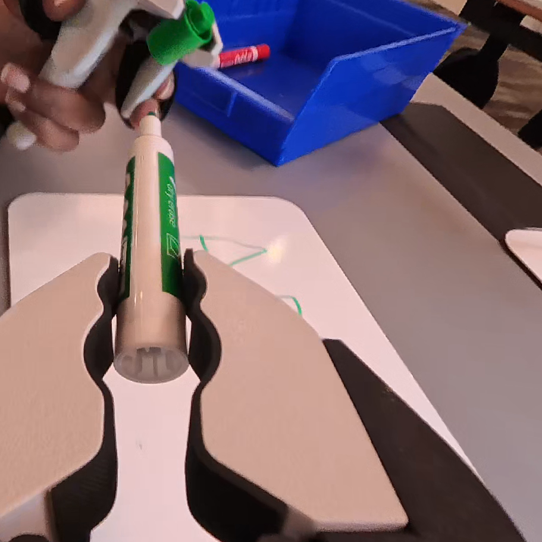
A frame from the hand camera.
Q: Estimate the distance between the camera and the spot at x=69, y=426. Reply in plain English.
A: Relative to the camera, the spot at x=69, y=426 sits at a depth of 7.0 cm.
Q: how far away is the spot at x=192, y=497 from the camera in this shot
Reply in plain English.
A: The distance between the lens and the spot at x=192, y=497 is 7.4 cm.
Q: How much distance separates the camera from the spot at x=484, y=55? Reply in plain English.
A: Along the camera's viewing axis, the spot at x=484, y=55 is 250.7 cm out.
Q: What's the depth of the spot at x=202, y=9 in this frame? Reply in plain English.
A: The depth of the spot at x=202, y=9 is 19.7 cm.
